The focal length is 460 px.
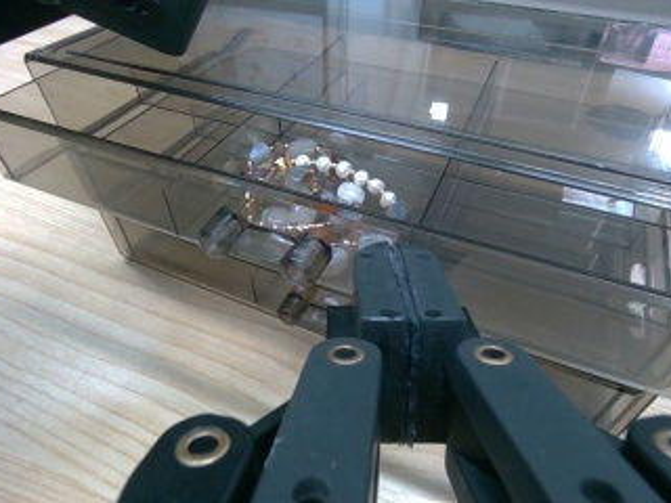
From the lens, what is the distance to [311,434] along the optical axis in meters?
0.06

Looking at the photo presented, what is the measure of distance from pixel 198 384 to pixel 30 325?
0.09 meters

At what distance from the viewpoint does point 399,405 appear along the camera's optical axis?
3.15 inches

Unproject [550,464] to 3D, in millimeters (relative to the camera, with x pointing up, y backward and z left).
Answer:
(-24, -49, -24)

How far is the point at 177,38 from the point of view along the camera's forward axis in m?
0.15

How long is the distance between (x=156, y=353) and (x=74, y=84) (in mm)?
110

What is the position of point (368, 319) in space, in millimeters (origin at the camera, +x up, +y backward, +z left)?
(-12, -78, -6)

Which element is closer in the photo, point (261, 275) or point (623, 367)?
point (623, 367)

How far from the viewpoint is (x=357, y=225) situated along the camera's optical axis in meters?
0.11

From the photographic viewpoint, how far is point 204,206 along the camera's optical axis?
0.431 ft

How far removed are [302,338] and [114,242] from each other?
0.12 metres

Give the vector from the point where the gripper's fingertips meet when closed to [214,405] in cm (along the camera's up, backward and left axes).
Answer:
(-5.2, -6.8, 6.0)

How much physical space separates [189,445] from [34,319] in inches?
7.70

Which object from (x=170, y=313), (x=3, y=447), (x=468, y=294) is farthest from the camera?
(x=170, y=313)

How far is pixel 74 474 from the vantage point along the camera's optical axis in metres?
0.16

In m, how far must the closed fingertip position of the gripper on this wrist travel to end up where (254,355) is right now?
0.10

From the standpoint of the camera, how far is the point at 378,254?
0.335 ft

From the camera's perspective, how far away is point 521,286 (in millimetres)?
98

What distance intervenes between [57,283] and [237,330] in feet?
0.32

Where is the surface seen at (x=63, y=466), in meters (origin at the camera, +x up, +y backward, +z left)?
(-0.078, -0.166, 0.098)

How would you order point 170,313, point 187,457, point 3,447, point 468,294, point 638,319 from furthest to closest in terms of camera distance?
point 170,313 → point 3,447 → point 468,294 → point 638,319 → point 187,457

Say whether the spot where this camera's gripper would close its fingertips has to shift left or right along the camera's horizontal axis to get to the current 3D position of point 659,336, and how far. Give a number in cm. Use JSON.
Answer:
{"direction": "right", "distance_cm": 5.3}

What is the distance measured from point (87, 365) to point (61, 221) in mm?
104

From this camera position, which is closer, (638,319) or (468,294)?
(638,319)

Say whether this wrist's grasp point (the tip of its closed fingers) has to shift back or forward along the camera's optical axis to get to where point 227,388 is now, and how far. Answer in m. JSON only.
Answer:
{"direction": "forward", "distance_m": 0.073}

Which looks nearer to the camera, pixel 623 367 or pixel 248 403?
pixel 623 367

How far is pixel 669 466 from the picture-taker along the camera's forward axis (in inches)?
1.99
